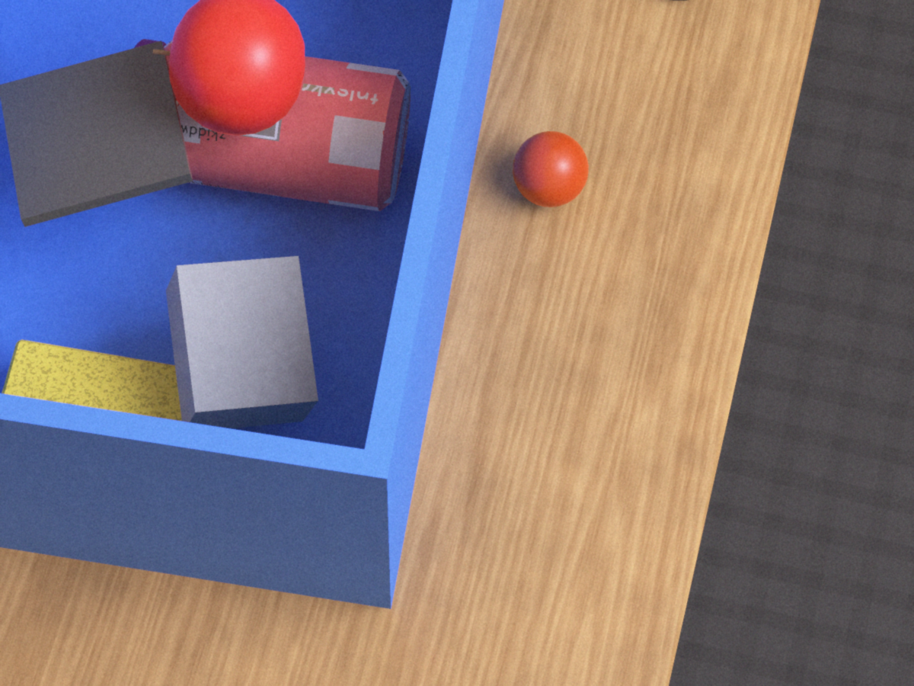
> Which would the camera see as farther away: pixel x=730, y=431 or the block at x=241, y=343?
Looks like pixel x=730, y=431.
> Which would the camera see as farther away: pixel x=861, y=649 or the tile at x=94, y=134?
Looks like pixel x=861, y=649.
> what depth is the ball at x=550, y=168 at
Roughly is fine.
I'd say 5 ft.
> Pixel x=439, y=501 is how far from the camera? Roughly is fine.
It's about 5 ft away.
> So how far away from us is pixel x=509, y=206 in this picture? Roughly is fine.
It's roughly 5 ft from the lens.
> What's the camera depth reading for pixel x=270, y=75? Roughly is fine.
Maybe 4 ft.
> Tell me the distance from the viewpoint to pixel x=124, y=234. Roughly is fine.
Roughly 5 ft.
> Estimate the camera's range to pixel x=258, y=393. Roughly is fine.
4 ft or so.
